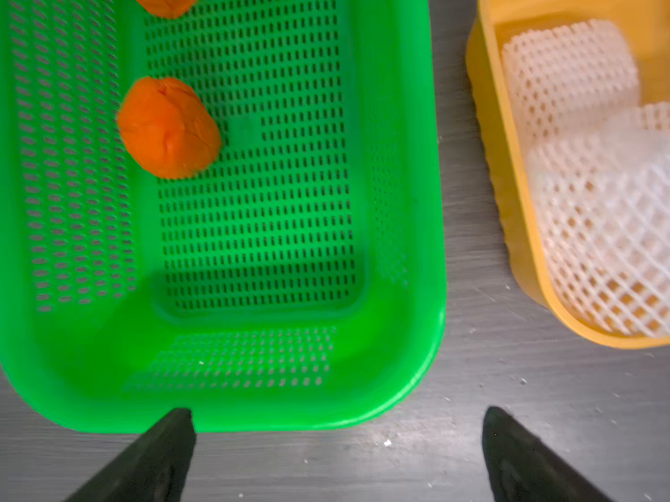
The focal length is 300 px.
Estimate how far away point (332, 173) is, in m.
0.238
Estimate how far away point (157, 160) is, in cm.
20.0
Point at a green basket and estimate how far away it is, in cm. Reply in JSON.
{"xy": [243, 292], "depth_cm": 25.2}
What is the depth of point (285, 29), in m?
0.240
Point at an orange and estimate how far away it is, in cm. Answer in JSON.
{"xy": [168, 129], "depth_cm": 19.4}
